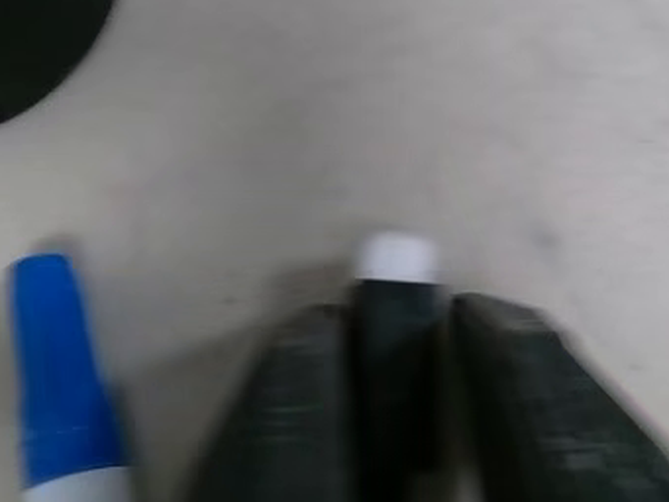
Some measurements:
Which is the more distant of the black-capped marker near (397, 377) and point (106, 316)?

point (106, 316)

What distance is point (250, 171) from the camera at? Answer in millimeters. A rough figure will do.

121

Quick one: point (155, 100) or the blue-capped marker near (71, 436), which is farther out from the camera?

point (155, 100)

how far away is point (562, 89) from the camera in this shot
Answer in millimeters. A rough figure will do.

117

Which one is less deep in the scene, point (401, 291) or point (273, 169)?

point (401, 291)

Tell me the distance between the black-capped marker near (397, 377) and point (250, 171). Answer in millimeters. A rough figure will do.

43

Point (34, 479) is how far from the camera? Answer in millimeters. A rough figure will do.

105

